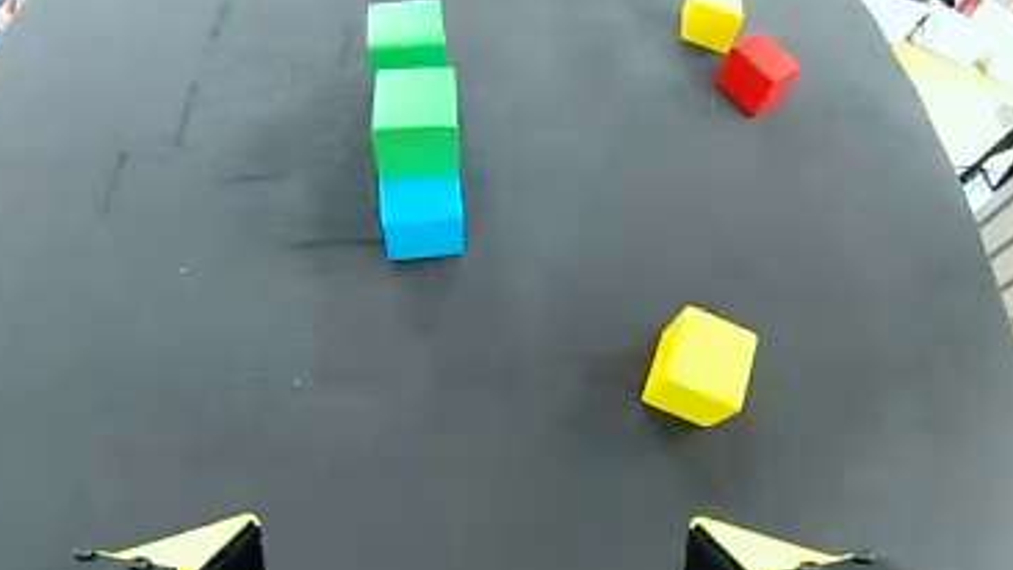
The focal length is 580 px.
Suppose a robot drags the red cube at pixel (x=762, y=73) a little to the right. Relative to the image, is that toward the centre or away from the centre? away from the centre
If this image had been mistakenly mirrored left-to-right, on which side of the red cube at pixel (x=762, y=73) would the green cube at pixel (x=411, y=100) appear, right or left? right
